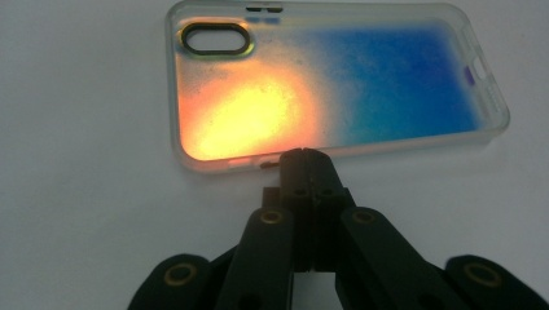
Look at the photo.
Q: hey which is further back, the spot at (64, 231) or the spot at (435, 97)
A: spot at (435, 97)
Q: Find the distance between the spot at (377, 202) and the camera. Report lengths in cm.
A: 11.6
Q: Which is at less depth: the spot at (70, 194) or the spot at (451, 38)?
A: spot at (70, 194)
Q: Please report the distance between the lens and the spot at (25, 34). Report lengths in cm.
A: 11.5
